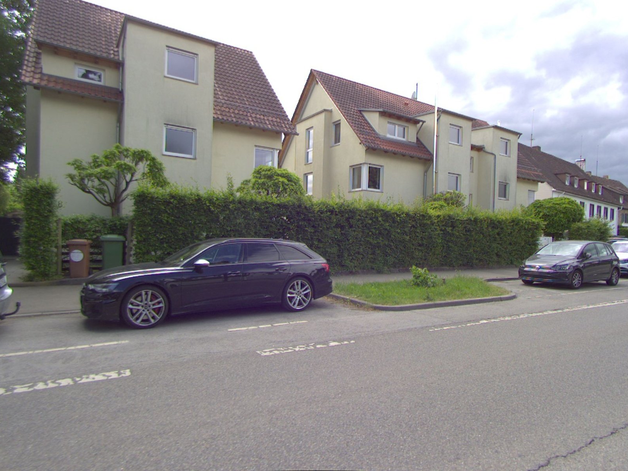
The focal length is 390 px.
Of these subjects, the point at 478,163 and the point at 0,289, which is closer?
the point at 0,289

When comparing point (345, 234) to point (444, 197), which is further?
point (444, 197)

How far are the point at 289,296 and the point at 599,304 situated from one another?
699 cm

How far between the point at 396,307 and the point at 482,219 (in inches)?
471

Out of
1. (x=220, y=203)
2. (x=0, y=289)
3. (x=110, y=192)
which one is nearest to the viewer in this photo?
(x=0, y=289)

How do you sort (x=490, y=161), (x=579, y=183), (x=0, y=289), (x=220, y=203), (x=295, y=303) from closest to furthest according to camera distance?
(x=0, y=289) < (x=295, y=303) < (x=220, y=203) < (x=490, y=161) < (x=579, y=183)

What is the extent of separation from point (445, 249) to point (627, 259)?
796 centimetres

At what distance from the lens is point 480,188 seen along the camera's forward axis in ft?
82.9

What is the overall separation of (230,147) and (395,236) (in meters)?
7.91

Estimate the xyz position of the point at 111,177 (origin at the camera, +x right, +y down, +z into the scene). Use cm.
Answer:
(-611, -168, 1175)

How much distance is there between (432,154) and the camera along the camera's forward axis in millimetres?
22269

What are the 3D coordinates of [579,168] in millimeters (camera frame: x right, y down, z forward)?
(36316, -8766, 52361)

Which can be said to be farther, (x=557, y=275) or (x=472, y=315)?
(x=557, y=275)

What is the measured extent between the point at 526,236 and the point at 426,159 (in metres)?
6.74

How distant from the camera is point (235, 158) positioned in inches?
665

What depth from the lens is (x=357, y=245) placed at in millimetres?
14216

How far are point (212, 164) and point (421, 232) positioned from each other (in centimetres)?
921

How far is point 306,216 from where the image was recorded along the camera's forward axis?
13094mm

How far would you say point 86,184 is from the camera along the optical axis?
1167 centimetres

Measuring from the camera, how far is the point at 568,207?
23.7 metres

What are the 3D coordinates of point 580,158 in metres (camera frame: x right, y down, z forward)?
(36.70, -10.21, 52.80)

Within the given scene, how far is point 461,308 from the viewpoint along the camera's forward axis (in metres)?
7.96

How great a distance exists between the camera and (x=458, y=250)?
17369 millimetres
